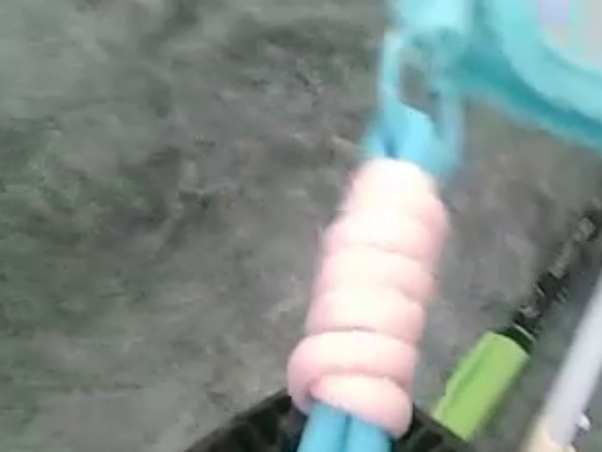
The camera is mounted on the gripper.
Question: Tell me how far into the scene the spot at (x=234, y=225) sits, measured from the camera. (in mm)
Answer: 271 mm.

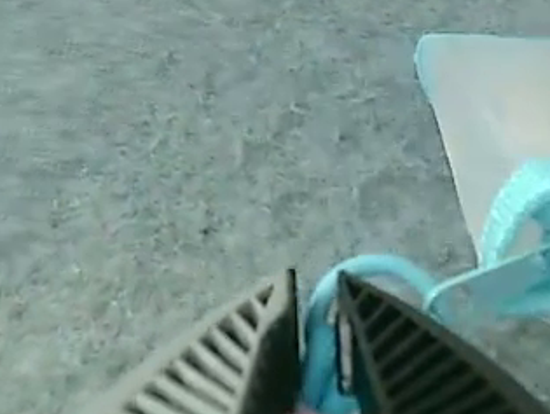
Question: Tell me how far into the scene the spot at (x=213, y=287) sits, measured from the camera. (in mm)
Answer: 268 mm.

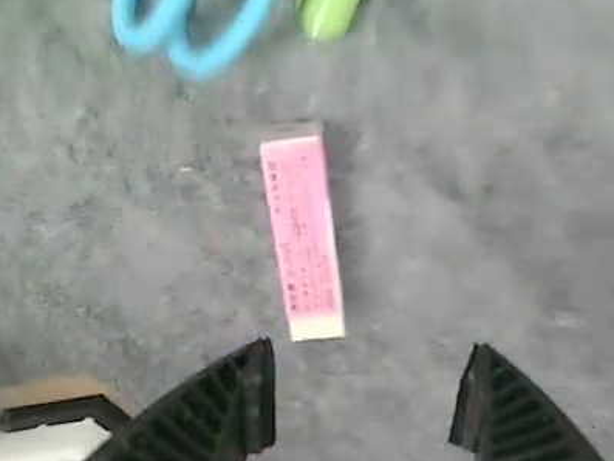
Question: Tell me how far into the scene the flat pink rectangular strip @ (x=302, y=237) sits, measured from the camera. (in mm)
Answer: 185 mm.

